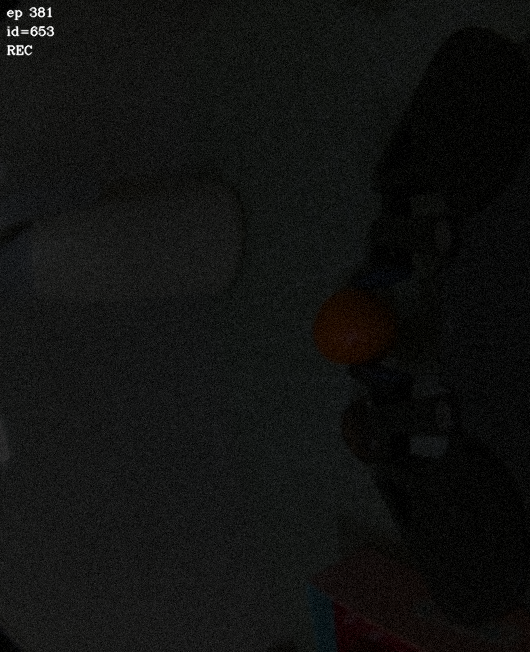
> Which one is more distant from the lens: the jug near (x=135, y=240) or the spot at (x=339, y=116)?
the jug near (x=135, y=240)
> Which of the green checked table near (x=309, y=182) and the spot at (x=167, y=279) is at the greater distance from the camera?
the spot at (x=167, y=279)
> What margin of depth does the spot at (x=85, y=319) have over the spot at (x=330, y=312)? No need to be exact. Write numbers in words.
one hundred seventy-five millimetres
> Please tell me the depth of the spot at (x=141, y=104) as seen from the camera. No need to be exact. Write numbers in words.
three hundred fifty-five millimetres
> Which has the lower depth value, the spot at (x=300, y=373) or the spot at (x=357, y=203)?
the spot at (x=357, y=203)
